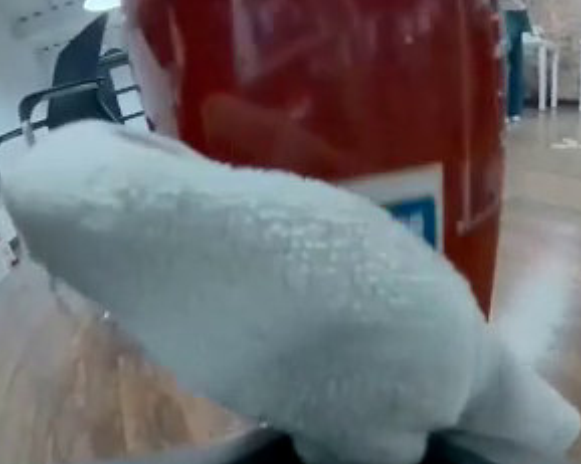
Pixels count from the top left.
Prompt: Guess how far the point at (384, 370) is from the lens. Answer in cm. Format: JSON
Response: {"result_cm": 8.2}

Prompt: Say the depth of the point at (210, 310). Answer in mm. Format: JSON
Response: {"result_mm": 97}

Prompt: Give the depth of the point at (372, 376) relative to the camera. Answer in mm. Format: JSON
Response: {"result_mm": 83}

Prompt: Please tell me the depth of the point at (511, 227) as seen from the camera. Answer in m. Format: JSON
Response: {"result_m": 0.595}

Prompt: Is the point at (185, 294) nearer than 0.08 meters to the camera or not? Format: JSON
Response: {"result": false}

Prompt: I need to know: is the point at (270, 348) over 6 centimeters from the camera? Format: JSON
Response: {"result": true}

